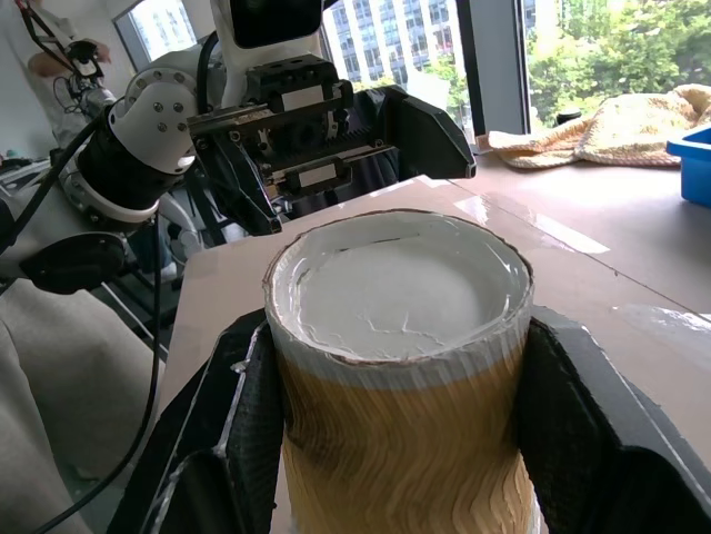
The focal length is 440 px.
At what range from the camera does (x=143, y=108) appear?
255 millimetres

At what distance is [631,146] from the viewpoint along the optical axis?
1.639 feet

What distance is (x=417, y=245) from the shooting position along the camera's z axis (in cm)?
10.0

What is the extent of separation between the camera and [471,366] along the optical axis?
69 millimetres

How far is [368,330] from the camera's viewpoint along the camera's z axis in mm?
76

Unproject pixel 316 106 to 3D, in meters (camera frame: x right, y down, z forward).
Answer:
(-0.015, -0.071, 0.191)

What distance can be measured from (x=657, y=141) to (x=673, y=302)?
0.274 meters

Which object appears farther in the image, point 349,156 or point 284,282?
point 349,156

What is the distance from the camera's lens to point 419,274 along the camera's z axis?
3.59 inches

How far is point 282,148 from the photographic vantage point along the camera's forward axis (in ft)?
0.652

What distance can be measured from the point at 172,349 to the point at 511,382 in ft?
1.336

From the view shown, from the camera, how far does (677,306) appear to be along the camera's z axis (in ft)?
0.972

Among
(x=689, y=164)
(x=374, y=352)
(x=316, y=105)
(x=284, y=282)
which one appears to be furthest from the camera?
(x=689, y=164)

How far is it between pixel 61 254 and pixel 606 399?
1.082 ft

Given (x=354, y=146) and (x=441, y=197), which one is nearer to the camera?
(x=354, y=146)

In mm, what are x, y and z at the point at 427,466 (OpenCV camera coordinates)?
(13, 33, 73)

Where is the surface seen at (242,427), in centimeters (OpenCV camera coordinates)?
(-1.6, 2.4, 6.5)

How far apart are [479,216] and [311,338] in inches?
18.10

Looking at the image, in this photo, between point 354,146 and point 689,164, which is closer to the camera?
point 354,146

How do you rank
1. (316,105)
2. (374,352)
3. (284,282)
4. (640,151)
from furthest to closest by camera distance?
(640,151), (316,105), (284,282), (374,352)

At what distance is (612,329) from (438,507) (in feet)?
0.899

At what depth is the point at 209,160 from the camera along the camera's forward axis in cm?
17.6

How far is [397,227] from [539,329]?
0.040 metres
